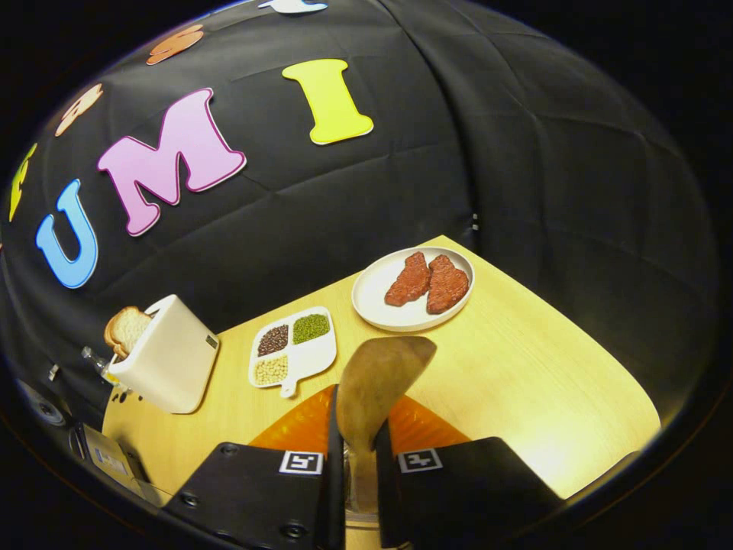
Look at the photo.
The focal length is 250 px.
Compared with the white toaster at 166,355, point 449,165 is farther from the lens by 0.344 m.
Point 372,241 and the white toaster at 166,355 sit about 0.548 m from each other.
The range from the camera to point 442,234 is 0.714 m.
